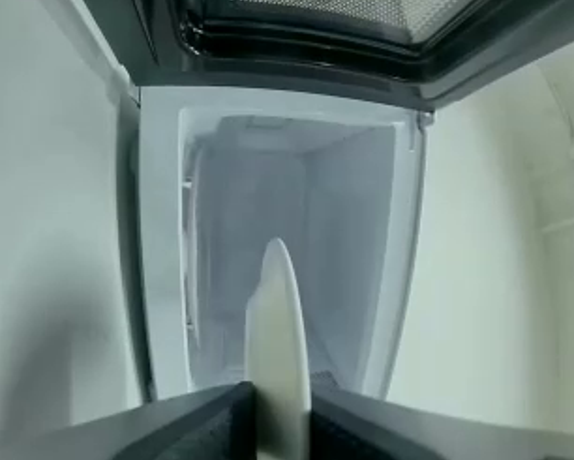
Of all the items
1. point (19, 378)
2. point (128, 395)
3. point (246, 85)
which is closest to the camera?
point (19, 378)

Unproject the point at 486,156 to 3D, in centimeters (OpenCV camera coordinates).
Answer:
(106.3, -39.6, 134.9)

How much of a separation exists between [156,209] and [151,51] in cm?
10.9

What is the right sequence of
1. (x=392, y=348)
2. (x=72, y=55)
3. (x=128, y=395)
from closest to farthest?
(x=72, y=55) → (x=128, y=395) → (x=392, y=348)

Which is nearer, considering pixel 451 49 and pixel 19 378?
pixel 19 378

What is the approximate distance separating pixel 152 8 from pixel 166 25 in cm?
1.4

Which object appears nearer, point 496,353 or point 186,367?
point 186,367

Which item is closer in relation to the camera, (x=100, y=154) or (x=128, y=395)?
(x=100, y=154)

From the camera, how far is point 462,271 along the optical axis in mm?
1286

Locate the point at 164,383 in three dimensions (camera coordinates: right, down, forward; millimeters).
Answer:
(-109, 139, 219)

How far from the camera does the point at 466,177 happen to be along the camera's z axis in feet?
4.321

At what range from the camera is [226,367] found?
330mm

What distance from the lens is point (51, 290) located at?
113 mm

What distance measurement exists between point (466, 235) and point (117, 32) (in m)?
1.529

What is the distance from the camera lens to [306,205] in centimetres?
48.3

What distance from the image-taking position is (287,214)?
48.8 centimetres

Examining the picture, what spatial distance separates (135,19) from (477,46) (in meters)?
0.182

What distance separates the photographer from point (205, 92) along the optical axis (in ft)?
0.631

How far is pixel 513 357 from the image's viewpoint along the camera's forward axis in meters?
1.388

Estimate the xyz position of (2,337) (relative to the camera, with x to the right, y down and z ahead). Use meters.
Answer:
(-0.111, 0.041, 0.075)

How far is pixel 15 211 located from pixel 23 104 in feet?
0.146

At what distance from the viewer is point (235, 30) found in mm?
144

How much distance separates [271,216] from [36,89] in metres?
0.405
